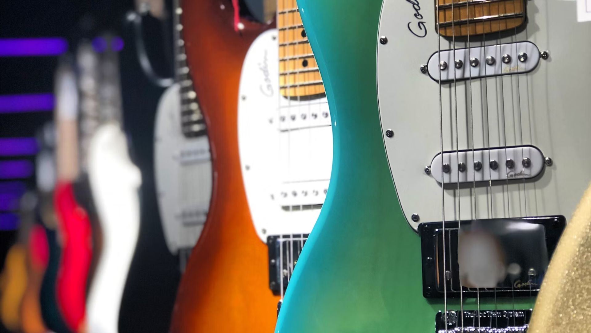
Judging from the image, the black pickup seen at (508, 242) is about 82 mm long.
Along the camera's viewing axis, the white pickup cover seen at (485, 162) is 533 mm out.
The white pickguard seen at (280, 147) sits 708 mm from the camera.
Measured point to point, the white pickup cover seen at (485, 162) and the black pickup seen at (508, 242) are 55 mm apart.
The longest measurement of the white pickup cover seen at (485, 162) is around 71 mm.
